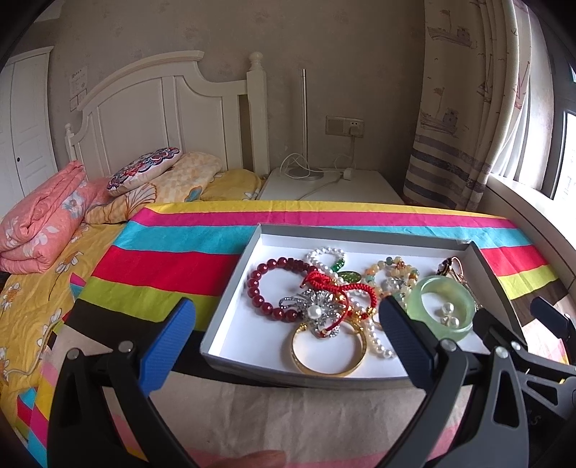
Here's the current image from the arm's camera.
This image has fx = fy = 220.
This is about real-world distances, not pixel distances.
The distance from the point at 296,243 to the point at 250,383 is 16.7 centimetres.
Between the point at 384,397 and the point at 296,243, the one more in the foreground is the point at 384,397.
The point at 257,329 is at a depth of 17.7 centimetres.
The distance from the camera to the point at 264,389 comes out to 13.5 centimetres.
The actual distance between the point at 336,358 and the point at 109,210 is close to 92.5 centimetres.
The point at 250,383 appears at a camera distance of 13.9 centimetres.
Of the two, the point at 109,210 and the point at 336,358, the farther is the point at 109,210.
